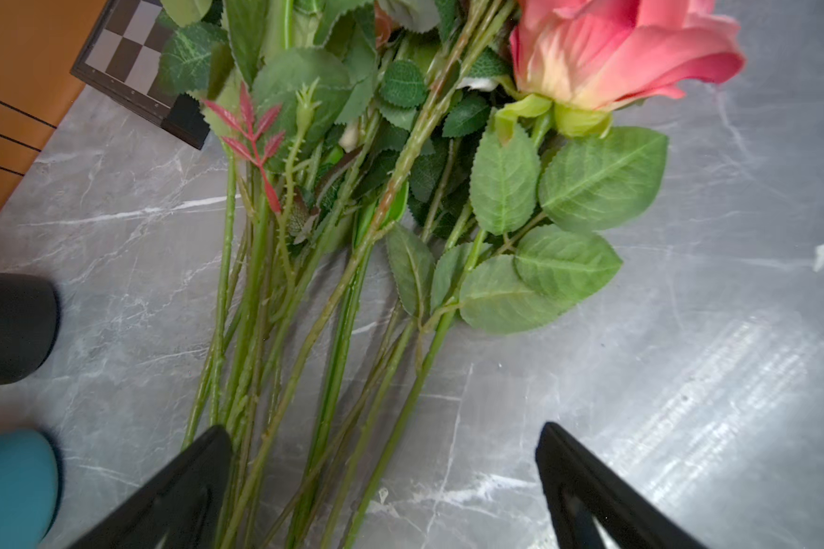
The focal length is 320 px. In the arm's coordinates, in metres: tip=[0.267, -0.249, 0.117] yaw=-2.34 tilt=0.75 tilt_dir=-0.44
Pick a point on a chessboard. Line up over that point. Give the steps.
Chessboard: pixel (117, 64)
Spot straight below the gripper: (435, 390)
Gap right in the image ~ -0.270 m
Gap up in the image ~ 0.257 m
Image right, in the arm's axes = (cos(yaw), sin(yaw)) = (cos(-2.34), sin(-2.34)) = (-0.696, -0.718)
Image up, in the arm's axes = (-sin(yaw), cos(yaw)) = (0.718, -0.696)
Move = gap right * image right + gap up * image up = -0.270 * (-0.696, -0.718) + 0.257 * (0.718, -0.696) = (0.372, 0.015) m
Target = tip + move = (0.267, -0.249) + (0.372, 0.015) = (0.639, -0.234) m
Length of the move = sqrt(0.372**2 + 0.015**2) = 0.372 m
Lined up already (within 0.02 m)? 0.372 >= 0.02, so no
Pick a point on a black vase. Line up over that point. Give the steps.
Black vase: pixel (11, 346)
Spot straight below the gripper: (435, 390)
Gap right in the image ~ -0.363 m
Gap up in the image ~ 0.026 m
Image right, in the arm's axes = (cos(yaw), sin(yaw)) = (cos(-2.34), sin(-2.34)) = (-0.696, -0.718)
Image up, in the arm's axes = (-sin(yaw), cos(yaw)) = (0.718, -0.696)
Move = gap right * image right + gap up * image up = -0.363 * (-0.696, -0.718) + 0.026 * (0.718, -0.696) = (0.271, 0.243) m
Target = tip + move = (0.267, -0.249) + (0.271, 0.243) = (0.538, -0.006) m
Length of the move = sqrt(0.271**2 + 0.243**2) = 0.364 m
Lined up already (within 0.02 m)? 0.364 >= 0.02, so no
